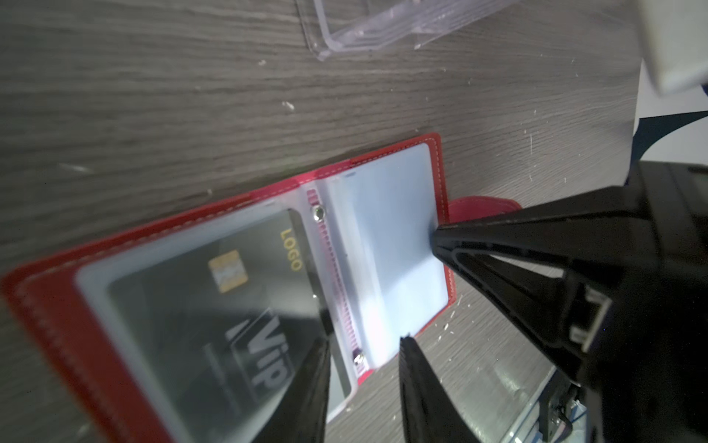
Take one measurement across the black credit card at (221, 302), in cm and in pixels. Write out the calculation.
Actual size ≈ 6.1 cm
Edge pixels: (201, 246), (259, 406)
Size in pixels = √((259 - 201)² + (406 - 246)²) = 170 px
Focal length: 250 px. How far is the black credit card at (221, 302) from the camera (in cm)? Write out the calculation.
Depth = focal length × actual size / size in pixels = 250 × 6.1 / 170 = 9.0 cm
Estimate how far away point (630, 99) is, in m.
0.394
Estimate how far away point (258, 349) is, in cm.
9.1
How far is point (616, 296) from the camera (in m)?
0.077
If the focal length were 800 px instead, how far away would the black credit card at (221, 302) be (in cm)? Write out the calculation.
Depth = focal length × actual size / size in pixels = 800 × 6.1 / 170 = 28.7 cm
